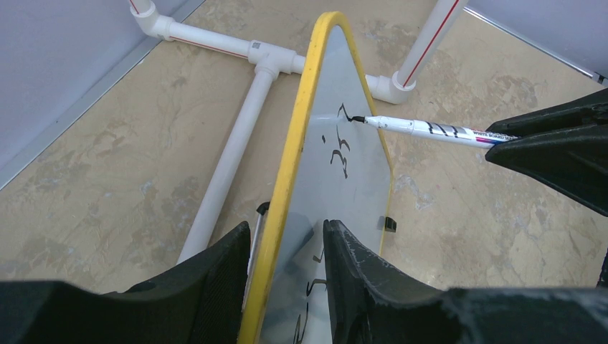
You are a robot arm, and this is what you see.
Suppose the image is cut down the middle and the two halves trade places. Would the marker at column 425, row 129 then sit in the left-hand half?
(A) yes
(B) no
(A) yes

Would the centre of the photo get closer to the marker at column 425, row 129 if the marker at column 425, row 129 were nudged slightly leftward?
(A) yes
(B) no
(A) yes

